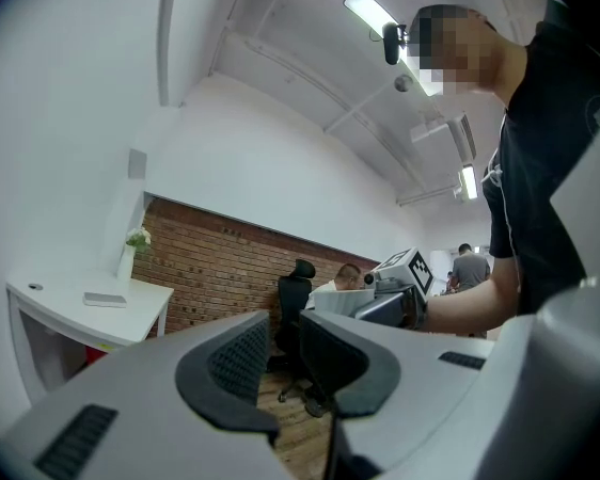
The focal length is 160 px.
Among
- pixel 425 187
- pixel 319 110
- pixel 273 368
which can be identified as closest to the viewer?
pixel 273 368

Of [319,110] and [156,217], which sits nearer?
[156,217]

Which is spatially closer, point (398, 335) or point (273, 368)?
point (398, 335)

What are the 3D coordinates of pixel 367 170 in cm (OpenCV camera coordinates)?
(119.5, -121.2, 259.3)

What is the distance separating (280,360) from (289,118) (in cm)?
284.5

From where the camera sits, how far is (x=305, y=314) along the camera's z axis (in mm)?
106

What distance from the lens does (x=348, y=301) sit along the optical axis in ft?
0.512

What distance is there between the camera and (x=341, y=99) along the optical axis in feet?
5.287

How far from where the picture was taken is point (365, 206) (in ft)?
7.860

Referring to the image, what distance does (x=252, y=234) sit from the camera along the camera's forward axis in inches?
59.49

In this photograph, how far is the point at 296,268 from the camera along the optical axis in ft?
5.055

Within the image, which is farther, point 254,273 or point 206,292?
point 254,273

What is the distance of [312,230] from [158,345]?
1718 mm

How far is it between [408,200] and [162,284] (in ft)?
13.793

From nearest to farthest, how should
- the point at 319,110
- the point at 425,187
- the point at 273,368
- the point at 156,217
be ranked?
1. the point at 156,217
2. the point at 273,368
3. the point at 319,110
4. the point at 425,187

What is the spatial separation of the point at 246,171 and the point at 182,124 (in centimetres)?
76.2

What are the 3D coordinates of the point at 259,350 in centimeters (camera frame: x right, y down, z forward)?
(-2.6, 7.4, 9.4)

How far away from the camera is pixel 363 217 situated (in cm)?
233.3

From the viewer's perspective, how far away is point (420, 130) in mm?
1554

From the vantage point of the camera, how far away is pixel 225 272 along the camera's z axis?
4.382 feet

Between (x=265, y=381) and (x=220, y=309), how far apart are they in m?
0.775

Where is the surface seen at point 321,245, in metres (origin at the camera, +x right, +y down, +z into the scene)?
(0.257, 0.069, 1.881)

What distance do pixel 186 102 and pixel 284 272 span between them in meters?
2.009
